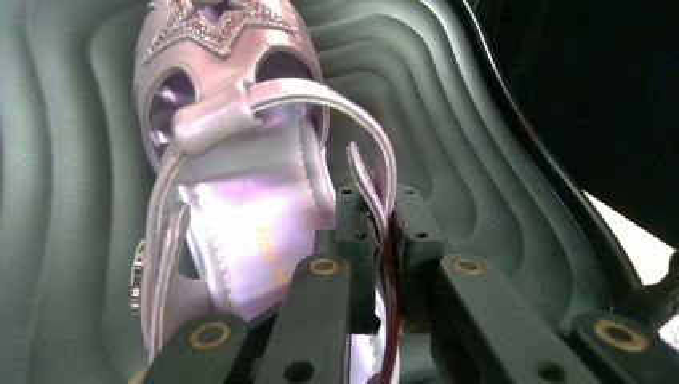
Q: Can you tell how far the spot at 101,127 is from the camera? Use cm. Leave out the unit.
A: 13.7
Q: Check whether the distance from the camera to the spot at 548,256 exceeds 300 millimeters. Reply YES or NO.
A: NO
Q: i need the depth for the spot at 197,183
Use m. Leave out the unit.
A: 0.108
